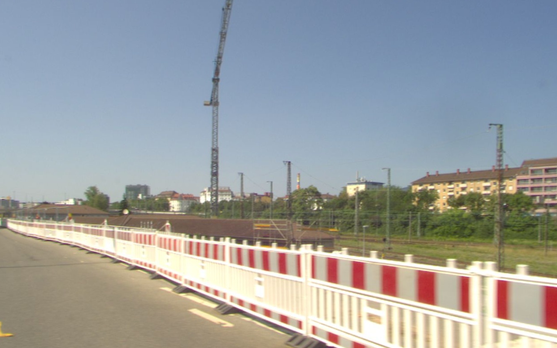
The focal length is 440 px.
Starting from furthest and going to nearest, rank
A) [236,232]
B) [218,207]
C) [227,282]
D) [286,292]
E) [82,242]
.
[218,207]
[236,232]
[82,242]
[286,292]
[227,282]

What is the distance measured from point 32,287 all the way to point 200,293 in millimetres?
3811

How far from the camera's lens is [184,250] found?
339 inches

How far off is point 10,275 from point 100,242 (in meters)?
5.73

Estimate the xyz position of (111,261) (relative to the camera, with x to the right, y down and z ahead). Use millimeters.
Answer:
(-5524, 2774, 14183)

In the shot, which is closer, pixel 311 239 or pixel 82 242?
pixel 82 242

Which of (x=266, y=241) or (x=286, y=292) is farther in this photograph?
(x=266, y=241)

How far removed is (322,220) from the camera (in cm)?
4639

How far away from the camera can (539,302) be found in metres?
29.9

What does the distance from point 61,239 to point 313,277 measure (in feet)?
73.6

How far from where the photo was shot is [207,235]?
58.4m

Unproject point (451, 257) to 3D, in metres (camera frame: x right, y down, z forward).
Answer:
(29.84, 13.88, 76.19)

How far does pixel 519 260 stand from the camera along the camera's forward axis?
71.6 metres

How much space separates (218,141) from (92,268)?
216 feet

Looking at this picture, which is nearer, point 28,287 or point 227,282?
point 227,282

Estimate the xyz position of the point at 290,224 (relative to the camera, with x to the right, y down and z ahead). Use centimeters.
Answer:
(137, 569, 5201)

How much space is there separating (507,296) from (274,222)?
23709mm

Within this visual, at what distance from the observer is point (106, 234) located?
52.3 feet

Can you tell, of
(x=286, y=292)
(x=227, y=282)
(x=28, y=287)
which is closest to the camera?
(x=227, y=282)

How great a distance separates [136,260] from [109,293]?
4039 millimetres

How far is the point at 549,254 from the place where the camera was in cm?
8004

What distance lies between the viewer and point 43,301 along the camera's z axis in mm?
7493

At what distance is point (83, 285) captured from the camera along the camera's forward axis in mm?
9221
